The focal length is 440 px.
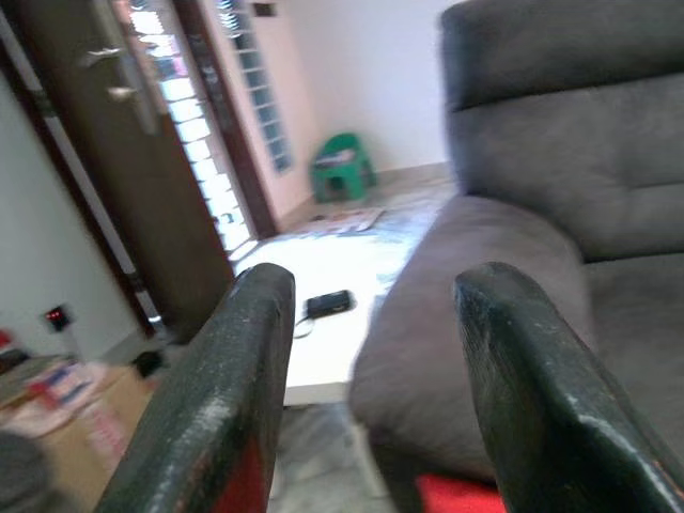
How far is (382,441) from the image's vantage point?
1.521ft

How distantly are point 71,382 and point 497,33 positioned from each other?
103.3 cm

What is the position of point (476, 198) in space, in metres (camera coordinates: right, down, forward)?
(0.263, -0.113, 0.873)

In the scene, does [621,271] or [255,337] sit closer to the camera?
[255,337]

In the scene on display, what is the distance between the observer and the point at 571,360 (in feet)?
0.204

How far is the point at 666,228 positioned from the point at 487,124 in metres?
0.362

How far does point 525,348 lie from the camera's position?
0.066 metres

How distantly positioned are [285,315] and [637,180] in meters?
0.871

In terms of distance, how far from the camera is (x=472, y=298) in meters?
0.092

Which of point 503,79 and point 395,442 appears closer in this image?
point 395,442

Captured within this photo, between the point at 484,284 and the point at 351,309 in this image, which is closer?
the point at 484,284

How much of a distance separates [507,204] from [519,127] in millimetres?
145

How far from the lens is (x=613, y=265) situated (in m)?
0.773

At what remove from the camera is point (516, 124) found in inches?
32.26

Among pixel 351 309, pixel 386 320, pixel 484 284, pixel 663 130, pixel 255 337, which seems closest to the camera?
pixel 255 337

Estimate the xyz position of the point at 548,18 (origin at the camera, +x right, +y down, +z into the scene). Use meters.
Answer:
(0.362, -0.419, 0.770)

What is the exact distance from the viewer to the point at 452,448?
411mm

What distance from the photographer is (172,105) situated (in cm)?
96.3

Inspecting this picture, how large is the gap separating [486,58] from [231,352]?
0.895m

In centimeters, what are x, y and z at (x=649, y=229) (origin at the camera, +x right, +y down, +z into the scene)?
(53.5, -4.4, 76.1)

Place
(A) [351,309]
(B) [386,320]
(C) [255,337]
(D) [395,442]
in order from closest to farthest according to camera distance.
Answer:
(C) [255,337], (D) [395,442], (B) [386,320], (A) [351,309]

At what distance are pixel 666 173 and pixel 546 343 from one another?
0.878 metres

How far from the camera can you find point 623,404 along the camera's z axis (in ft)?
0.193
